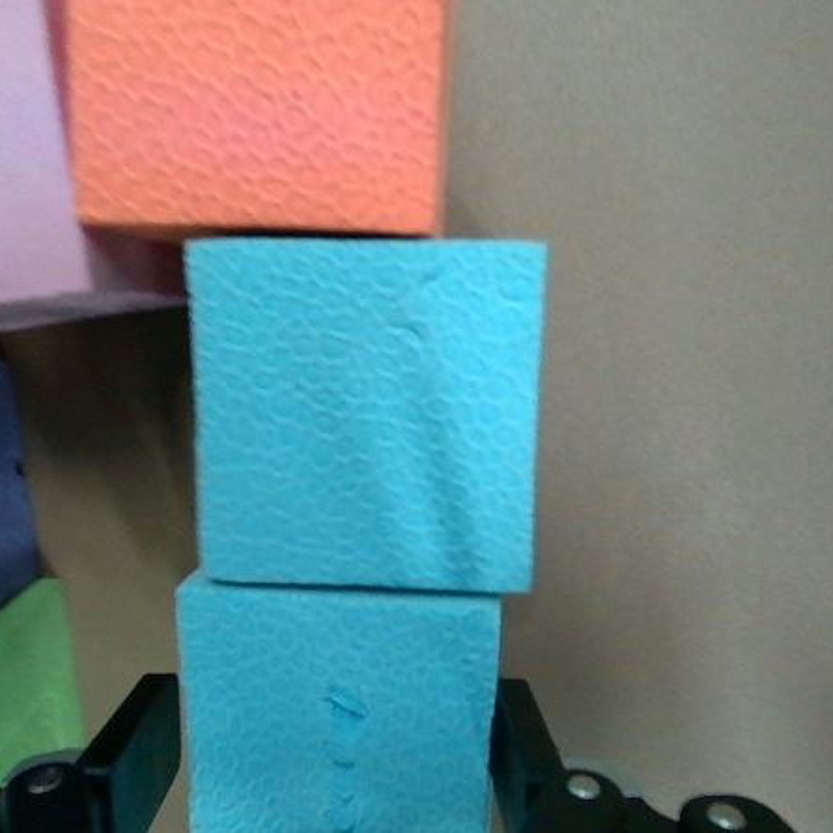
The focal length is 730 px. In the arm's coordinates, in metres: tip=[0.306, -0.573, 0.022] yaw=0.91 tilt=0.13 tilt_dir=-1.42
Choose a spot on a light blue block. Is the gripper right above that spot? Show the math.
Light blue block: pixel (340, 749)
Spot straight below the gripper: (335, 729)
Gap right in the picture ≈ 0.006 m
Gap up in the picture ≈ 0.014 m (measured in the arm's xy plane; from this camera angle, the point appears below the landing spot)
Picture right, in the arm's axes = (cos(yaw), sin(yaw)) = (cos(0.91), sin(0.91)) = (0.614, 0.790)
Picture up, in the arm's axes = (-sin(yaw), cos(yaw)) = (-0.790, 0.614)
Move = gap right × picture right + gap up × picture up = 0.006 × (0.614, 0.790) + 0.014 × (-0.790, 0.614) = (-0.007, 0.013) m
Target = tip + move = (0.306, -0.573) + (-0.007, 0.013) = (0.299, -0.560) m
Length of the move = √((-0.007)² + 0.013²) = 0.015 m
Lined up (within 0.02 m)? 0.015 < 0.02, so yes
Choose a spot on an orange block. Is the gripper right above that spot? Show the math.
Orange block: pixel (254, 112)
Spot straight below the gripper: (335, 729)
Gap right in the picture ≈ -0.004 m
Gap up in the picture ≈ 0.124 m
Picture right, in the arm's axes = (cos(yaw), sin(yaw)) = (cos(0.91), sin(0.91)) = (0.614, 0.790)
Picture up, in the arm's axes = (-sin(yaw), cos(yaw)) = (-0.790, 0.614)
Move = gap right × picture right + gap up × picture up = -0.004 × (0.614, 0.790) + 0.124 × (-0.790, 0.614) = (-0.100, 0.073) m
Target = tip + move = (0.306, -0.573) + (-0.100, 0.073) = (0.206, -0.500) m
Length of the move = √((-0.100)² + 0.073²) = 0.124 m
Lined up (within 0.02 m)? 0.124 ≥ 0.02, so no
